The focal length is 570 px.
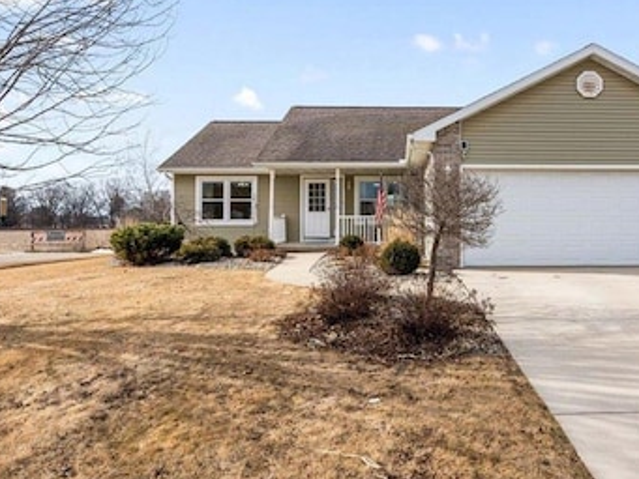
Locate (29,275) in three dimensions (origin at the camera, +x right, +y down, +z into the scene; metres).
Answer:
(-6.50, 0.81, 14.63)

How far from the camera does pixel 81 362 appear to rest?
5948mm

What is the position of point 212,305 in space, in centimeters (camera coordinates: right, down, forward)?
(-142, 92, 841)

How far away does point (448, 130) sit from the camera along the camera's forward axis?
12827 millimetres

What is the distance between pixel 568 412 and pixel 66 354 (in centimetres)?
484

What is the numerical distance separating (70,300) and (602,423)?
26.3ft

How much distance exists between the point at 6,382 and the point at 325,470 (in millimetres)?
3461

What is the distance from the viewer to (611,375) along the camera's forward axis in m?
4.82

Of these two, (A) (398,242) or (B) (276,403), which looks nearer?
(B) (276,403)

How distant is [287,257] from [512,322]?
30.8ft

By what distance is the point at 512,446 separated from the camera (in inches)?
141

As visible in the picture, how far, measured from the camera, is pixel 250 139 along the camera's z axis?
878 inches

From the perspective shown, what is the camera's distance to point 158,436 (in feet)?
13.9

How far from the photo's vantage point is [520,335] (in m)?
6.33

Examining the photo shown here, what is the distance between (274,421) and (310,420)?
9.9 inches

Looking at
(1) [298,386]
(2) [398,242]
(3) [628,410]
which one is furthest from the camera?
(2) [398,242]

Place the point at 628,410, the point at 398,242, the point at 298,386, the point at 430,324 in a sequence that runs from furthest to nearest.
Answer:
the point at 398,242
the point at 430,324
the point at 298,386
the point at 628,410

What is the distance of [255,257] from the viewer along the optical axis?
48.5 ft

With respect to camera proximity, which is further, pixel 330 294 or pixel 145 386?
pixel 330 294

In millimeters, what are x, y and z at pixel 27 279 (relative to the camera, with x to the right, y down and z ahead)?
(-6050, 829, 13529)

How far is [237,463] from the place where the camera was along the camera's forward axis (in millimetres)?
3729

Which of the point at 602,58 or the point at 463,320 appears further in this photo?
the point at 602,58

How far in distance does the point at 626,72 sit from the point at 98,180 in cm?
1105
